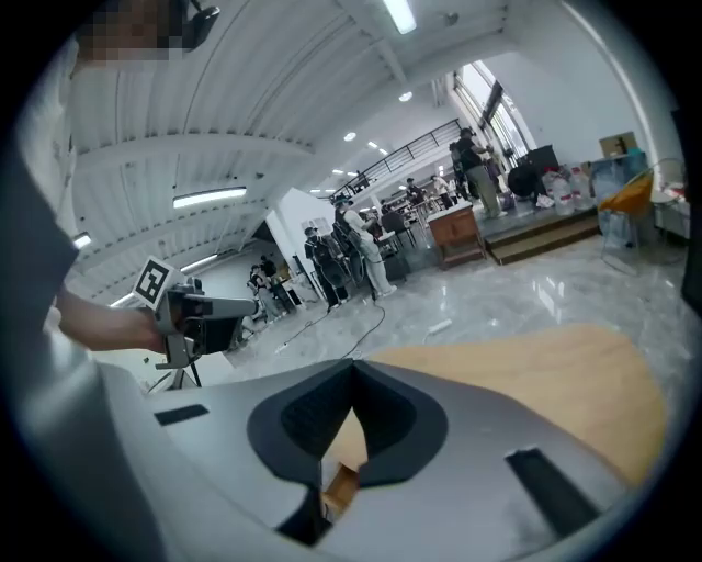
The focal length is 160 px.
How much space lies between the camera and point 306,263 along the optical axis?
4042 millimetres

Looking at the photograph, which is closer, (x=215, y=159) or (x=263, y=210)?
(x=215, y=159)

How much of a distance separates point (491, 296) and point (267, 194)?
180.34 inches

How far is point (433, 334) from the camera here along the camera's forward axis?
4.207 feet

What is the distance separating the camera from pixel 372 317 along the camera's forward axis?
6.916ft

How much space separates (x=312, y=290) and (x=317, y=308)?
30.52 inches

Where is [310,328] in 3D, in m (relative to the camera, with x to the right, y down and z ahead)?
(-0.685, 0.942, 2.698)

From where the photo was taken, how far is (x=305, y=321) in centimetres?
320.6

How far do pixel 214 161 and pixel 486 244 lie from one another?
4104 millimetres

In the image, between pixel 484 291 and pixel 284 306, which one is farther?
pixel 284 306

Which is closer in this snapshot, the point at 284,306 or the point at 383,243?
the point at 383,243

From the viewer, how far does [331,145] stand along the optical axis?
2.513m

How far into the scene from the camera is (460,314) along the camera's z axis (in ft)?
4.306

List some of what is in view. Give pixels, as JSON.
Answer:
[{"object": "tabletop", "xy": [525, 368]}]

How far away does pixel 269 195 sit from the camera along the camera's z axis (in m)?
3.586

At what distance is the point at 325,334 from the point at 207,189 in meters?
3.123

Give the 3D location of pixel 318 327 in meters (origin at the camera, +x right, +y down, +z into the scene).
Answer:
(-0.537, 0.895, 2.630)

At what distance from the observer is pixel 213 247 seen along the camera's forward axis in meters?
3.797
